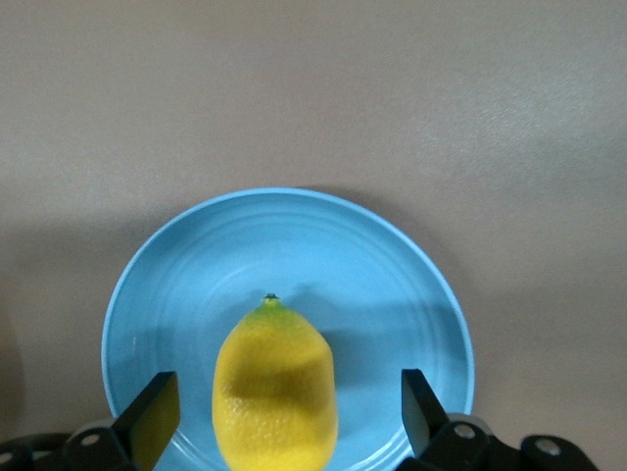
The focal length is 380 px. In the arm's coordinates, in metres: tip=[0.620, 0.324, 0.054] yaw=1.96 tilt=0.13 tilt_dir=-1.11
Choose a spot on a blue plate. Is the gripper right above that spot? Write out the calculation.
Blue plate: at (338, 264)
Going straight down, the gripper lands at: (292, 370)
Error right in the picture ~ 0.018 m
Error up in the picture ~ 0.039 m
Picture right, in the arm's axes = (cos(yaw), sin(yaw)) = (cos(1.96), sin(1.96)) = (-0.379, 0.925)
Picture up, in the arm's axes = (-sin(yaw), cos(yaw)) = (-0.925, -0.379)
Move = error right * picture right + error up * picture up = 0.018 * (-0.379, 0.925) + 0.039 * (-0.925, -0.379) = (-0.043, 0.002) m
Goal = tip + move = (0.620, 0.324) + (-0.043, 0.002) = (0.577, 0.326) m
Distance to move = sqrt((-0.043)**2 + 0.002**2) = 0.043 m
Lined up (within 0.02 m)? 0.043 >= 0.02, so no
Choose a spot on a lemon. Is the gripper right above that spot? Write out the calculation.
Lemon: at (275, 406)
Going straight down, the gripper lands at: (292, 370)
Error right in the picture ~ -0.005 m
Error up in the picture ~ -0.013 m
Picture right, in the arm's axes = (cos(yaw), sin(yaw)) = (cos(1.96), sin(1.96)) = (-0.379, 0.925)
Picture up, in the arm's axes = (-sin(yaw), cos(yaw)) = (-0.925, -0.379)
Move = error right * picture right + error up * picture up = -0.005 * (-0.379, 0.925) + (-0.013) * (-0.925, -0.379) = (0.014, 0.000) m
Goal = tip + move = (0.620, 0.324) + (0.014, 0.000) = (0.634, 0.324) m
Distance to move = sqrt(0.014**2 + 0.000**2) = 0.014 m
Lined up (within 0.02 m)? 0.014 < 0.02, so yes
